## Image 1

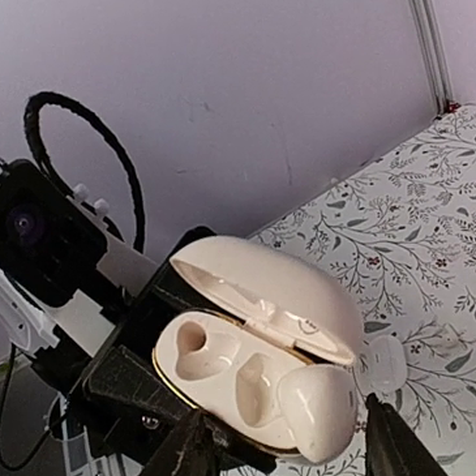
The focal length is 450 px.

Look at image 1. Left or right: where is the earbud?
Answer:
right
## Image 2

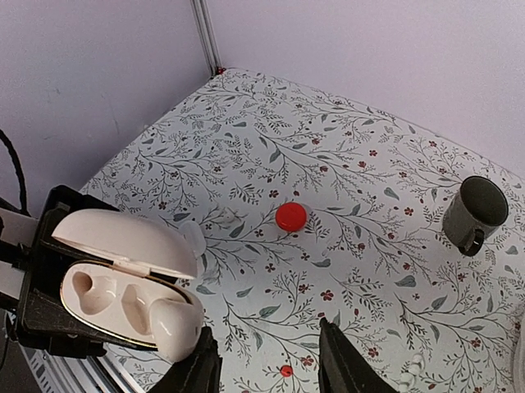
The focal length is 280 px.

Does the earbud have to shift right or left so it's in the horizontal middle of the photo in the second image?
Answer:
right
